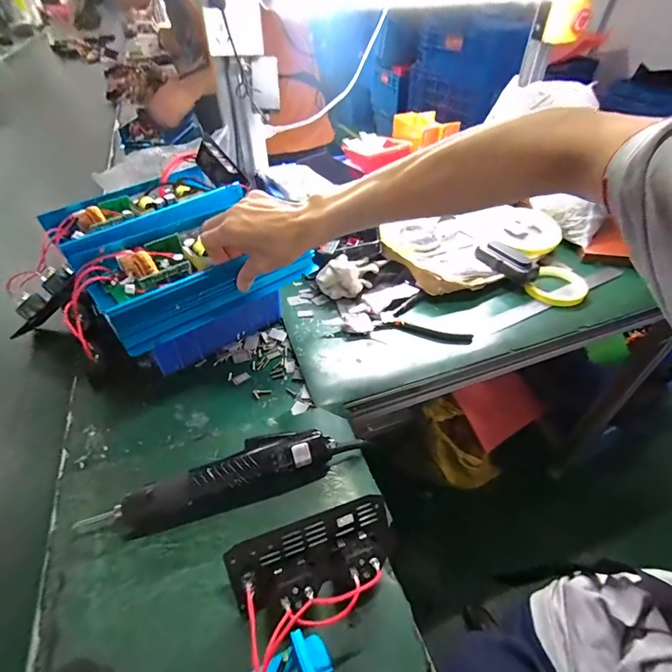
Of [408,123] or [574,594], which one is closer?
[574,594]

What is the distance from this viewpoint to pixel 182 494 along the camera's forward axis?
0.343 metres

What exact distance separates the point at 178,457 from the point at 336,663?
238mm

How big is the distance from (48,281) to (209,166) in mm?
291

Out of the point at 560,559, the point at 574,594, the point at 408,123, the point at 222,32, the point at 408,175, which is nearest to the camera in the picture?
the point at 408,175

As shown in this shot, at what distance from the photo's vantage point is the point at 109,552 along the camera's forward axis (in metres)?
0.341

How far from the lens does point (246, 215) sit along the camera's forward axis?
380 millimetres

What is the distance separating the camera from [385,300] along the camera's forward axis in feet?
1.930

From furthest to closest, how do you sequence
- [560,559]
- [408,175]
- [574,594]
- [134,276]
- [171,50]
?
[171,50] > [560,559] > [134,276] > [574,594] > [408,175]

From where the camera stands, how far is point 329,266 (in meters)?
0.574

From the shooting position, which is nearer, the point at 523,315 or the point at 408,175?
the point at 408,175

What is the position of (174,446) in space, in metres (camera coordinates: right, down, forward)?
(-0.179, 0.122, 0.416)

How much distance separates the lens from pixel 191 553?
1.125 ft

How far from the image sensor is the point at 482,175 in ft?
1.039

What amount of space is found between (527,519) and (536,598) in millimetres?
677

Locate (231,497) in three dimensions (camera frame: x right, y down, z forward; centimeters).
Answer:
(-9.9, 15.3, 35.7)

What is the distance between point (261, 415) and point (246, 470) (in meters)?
0.091

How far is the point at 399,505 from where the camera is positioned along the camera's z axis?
1033mm

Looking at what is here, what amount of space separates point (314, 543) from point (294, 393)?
0.609ft

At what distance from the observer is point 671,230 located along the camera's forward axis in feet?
0.754

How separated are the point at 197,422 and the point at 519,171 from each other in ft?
1.367

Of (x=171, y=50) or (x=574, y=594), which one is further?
(x=171, y=50)

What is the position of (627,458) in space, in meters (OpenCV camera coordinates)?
(0.710, 0.299, 0.914)
